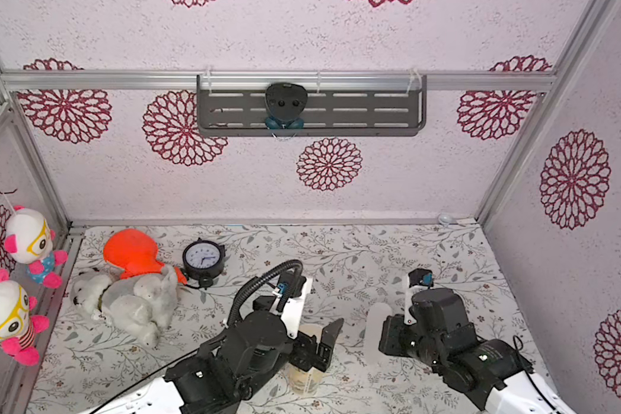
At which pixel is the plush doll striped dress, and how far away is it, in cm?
(0, 312), 81.6 cm
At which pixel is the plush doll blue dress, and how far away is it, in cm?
(29, 238), 94.7 cm
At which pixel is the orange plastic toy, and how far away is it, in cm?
(134, 251), 108.1 cm
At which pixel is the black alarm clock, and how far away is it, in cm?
(204, 260), 111.8 cm
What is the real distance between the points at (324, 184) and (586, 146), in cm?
57.4
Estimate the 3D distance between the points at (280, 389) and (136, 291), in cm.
37.3
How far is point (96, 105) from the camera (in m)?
1.008
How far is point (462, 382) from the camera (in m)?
0.554
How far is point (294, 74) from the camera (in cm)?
94.2
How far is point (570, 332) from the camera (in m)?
0.947
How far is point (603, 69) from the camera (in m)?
0.871
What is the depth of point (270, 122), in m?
0.925
